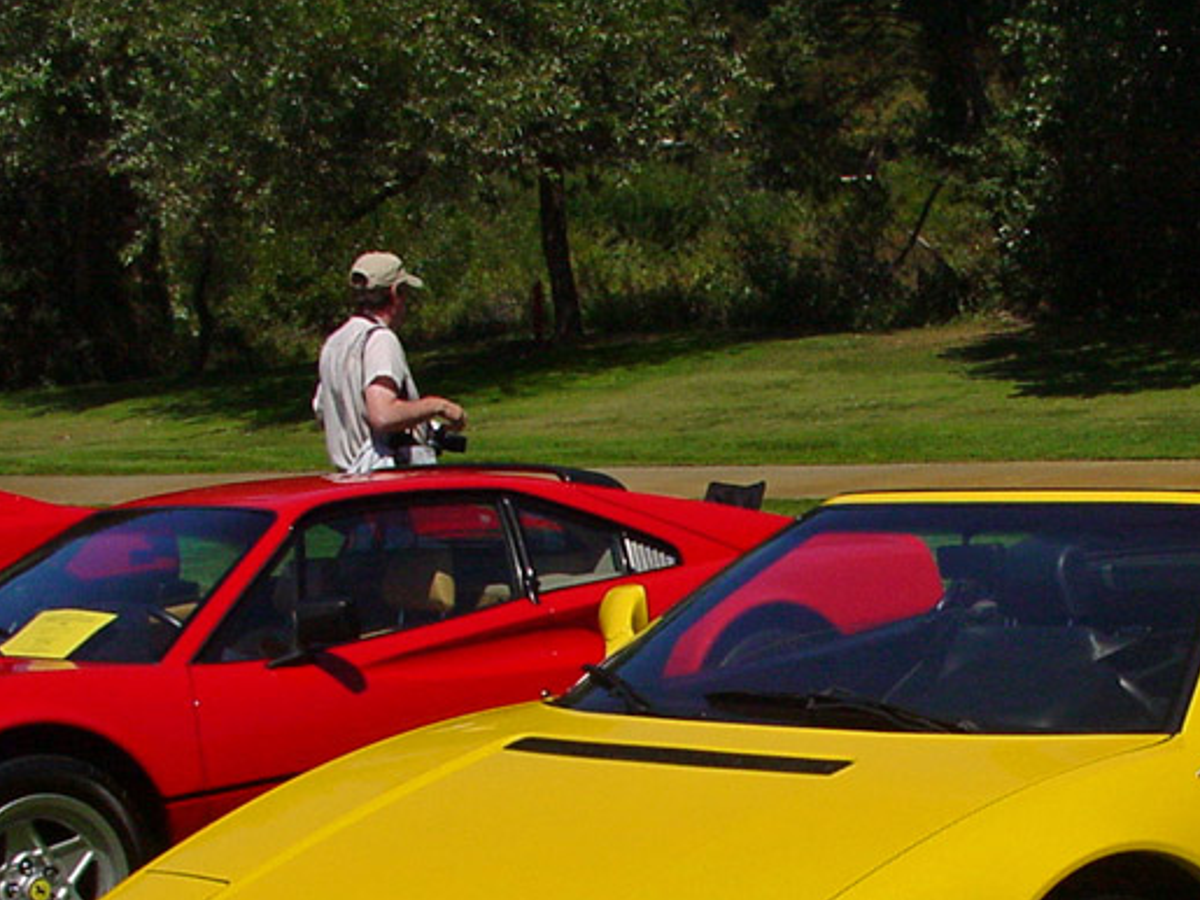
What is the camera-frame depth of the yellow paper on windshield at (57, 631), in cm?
652.3
